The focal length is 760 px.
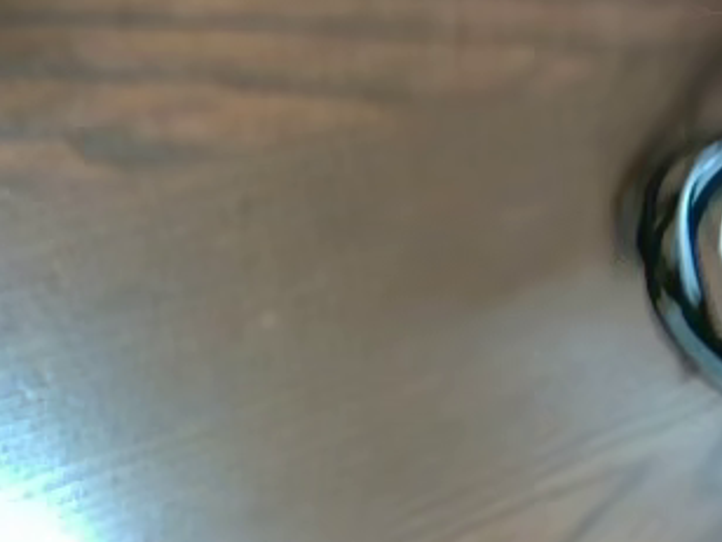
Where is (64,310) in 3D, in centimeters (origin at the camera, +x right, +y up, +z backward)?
(-7.9, -1.0, -19.4)

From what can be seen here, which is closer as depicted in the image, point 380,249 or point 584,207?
point 380,249

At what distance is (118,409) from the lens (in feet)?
0.683

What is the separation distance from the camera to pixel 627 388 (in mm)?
353

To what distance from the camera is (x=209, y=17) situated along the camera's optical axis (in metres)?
0.206

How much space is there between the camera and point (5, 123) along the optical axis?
17.8 centimetres

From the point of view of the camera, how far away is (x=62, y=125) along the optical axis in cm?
18.6

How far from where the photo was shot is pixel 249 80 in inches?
8.51

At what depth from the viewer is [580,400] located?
33.4cm

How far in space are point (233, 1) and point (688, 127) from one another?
0.213m

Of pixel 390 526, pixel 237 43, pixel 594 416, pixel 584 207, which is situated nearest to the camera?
pixel 237 43

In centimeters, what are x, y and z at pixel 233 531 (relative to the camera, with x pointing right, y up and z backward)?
(-4.1, -8.5, -24.0)

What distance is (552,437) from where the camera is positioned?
12.92 inches

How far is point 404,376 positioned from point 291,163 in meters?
0.089

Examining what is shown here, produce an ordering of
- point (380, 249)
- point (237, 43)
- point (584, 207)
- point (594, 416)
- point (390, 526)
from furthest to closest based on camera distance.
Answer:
1. point (594, 416)
2. point (584, 207)
3. point (390, 526)
4. point (380, 249)
5. point (237, 43)

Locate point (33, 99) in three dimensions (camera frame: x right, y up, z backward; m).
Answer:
(-0.081, 0.043, -0.181)

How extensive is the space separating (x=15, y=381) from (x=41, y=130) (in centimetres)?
6.6

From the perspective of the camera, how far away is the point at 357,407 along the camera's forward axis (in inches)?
10.31

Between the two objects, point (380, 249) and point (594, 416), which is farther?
point (594, 416)

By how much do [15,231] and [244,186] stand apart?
67mm

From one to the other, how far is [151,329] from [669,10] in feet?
0.774

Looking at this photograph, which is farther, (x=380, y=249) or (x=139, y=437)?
(x=380, y=249)

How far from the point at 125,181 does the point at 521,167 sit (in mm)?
148
